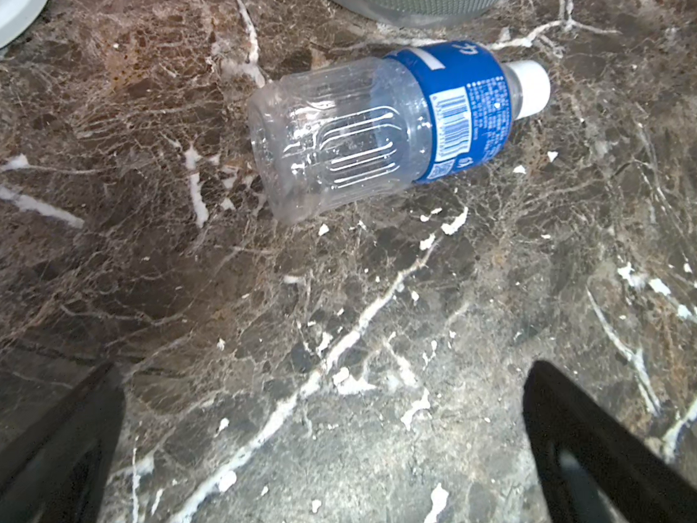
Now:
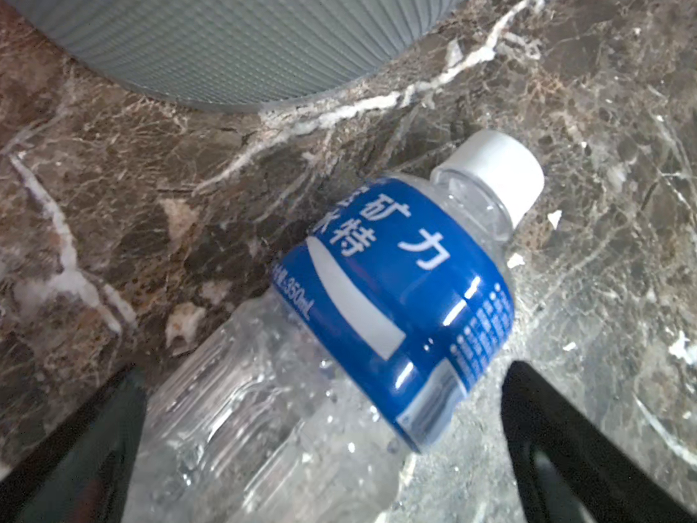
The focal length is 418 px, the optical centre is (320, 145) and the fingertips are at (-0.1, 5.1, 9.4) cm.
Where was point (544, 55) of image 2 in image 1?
[565, 57]
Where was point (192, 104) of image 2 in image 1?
[343, 0]
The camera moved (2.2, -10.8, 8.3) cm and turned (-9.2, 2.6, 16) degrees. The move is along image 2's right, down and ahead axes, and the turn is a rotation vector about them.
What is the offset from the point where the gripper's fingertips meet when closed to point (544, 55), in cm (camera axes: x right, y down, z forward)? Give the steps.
Match in image 1: (565, 57)
Lens distortion: small
With the camera's turn undone = (565, 57) rotated by (9.2, -2.6, -16) degrees = (510, -78)
Shift in y = -78 − 55 = -133 px
Pixels from centre = -78 − 145 = -223 px
Depth = (focal length × move down − pixels from centre × move ahead) / shift = (418 × (-10.8) − (-223) × 8.3) / (-133) = (-4514.4 − (-1850.9)) / (-133) = -2663.5 / (-133) = 20.0 cm
Right of the camera ≈ 10.7 cm
Down from the camera ≈ -4.0 cm
From the fingertips = (right, down, depth) − fingertips = (10.7, -4.0, 20.0) − (-0.1, 5.1, 9.4) = (10.8, -9.1, 10.6) cm
Is that point where the fingertips would close? no
